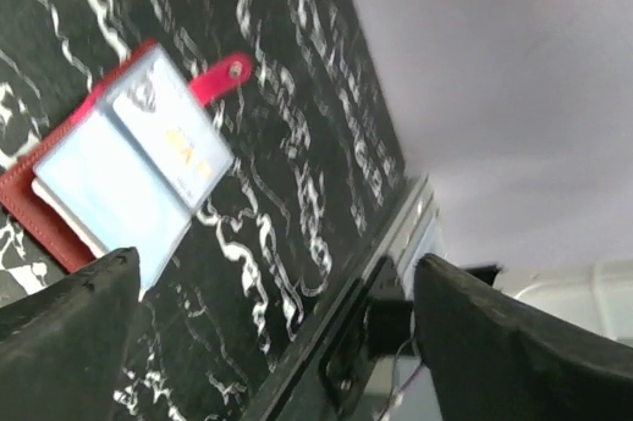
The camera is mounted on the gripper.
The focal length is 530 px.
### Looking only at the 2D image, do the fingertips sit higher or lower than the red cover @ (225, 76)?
The fingertips are lower in the 2D image.

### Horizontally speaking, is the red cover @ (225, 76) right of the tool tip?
nope

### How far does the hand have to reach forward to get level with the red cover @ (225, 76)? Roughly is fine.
Along the gripper's pointing direction, the red cover @ (225, 76) lies ahead of the fingertips by 25 cm.

